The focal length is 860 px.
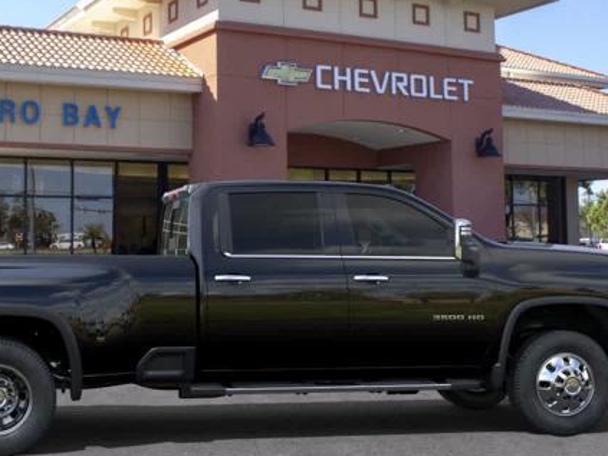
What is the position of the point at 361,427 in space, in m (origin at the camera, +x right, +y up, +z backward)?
(0.50, -1.76, -7.59)

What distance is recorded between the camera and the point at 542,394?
739 centimetres

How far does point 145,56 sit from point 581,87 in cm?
2029

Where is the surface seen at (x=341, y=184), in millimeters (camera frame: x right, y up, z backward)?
(318, 370, -7434)

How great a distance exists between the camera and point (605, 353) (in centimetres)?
791

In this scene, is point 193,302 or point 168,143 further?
point 168,143

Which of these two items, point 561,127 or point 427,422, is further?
point 561,127

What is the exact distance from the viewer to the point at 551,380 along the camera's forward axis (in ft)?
24.2

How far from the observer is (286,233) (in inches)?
287

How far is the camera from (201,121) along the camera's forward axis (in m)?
23.4

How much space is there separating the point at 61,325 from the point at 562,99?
2861 centimetres

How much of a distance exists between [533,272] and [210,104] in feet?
54.1

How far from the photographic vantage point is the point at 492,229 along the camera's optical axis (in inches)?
1054

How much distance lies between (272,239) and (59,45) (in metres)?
18.5

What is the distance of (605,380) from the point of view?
7.46m

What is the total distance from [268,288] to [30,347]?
200cm

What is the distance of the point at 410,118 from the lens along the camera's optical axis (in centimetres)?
2559

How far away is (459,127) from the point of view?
26.5m

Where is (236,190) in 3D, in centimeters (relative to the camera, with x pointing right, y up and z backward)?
(-58, 32, -741)

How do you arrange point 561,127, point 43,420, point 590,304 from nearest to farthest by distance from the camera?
point 43,420, point 590,304, point 561,127

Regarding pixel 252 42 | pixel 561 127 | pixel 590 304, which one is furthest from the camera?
pixel 561 127

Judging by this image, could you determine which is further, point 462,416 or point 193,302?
point 462,416

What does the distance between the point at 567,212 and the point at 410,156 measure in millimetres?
10117
